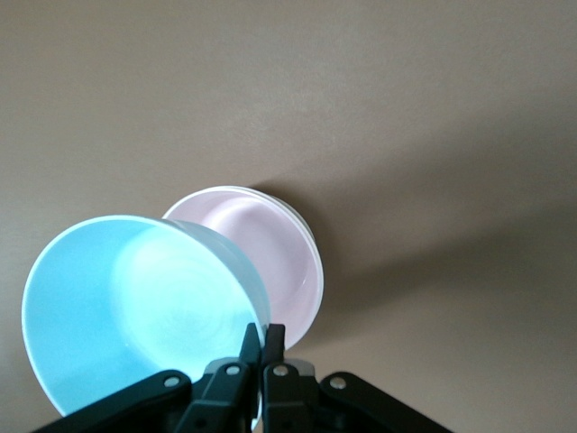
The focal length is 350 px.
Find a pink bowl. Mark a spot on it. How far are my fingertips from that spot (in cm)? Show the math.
Where the fingertips would meet: at (267, 345), depth ≈ 16.4 cm
Pink bowl: at (270, 262), depth ≈ 26.0 cm
Ahead = object depth - fingertip depth = 26.0 - 16.4 = 9.6 cm
Right of the fingertips ≈ -0.4 cm
Down from the fingertips ≈ -2.7 cm
Straight-line distance = sqrt(ahead^2 + right^2 + down^2) = sqrt(9.6^2 + (-0.4)^2 + (-2.7)^2) = 10.0 cm
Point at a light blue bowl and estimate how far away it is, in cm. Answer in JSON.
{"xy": [136, 308], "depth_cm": 19.1}
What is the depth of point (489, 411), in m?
0.250
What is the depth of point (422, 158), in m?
0.228
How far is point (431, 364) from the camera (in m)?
0.254
